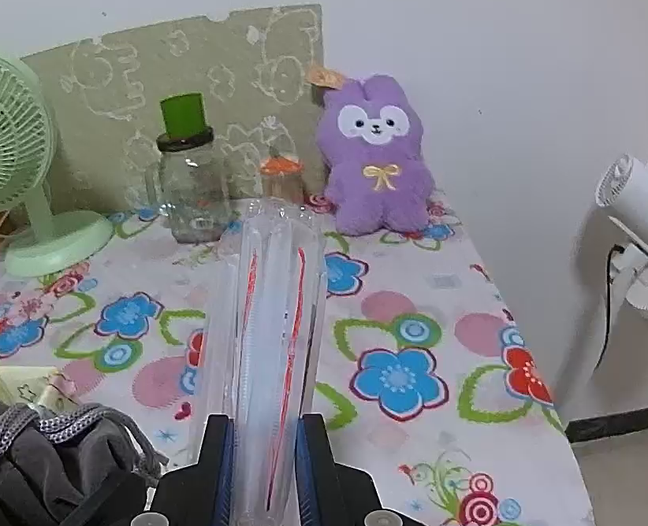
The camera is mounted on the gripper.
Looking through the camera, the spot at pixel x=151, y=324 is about 47.3 cm away.
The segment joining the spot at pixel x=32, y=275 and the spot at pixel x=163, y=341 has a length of 28.3 cm.
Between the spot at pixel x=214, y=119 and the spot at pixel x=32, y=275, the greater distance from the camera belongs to the spot at pixel x=214, y=119.
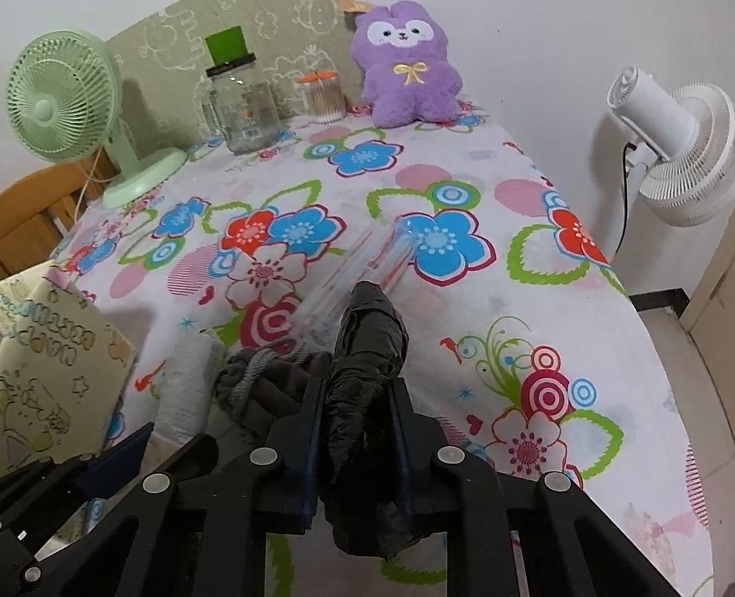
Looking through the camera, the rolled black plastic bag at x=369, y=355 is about 11.5 cm away.
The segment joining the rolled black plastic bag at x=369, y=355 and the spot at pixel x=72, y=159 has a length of 55.6 cm.
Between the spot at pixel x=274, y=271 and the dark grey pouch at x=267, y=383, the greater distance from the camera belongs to the spot at pixel x=274, y=271.
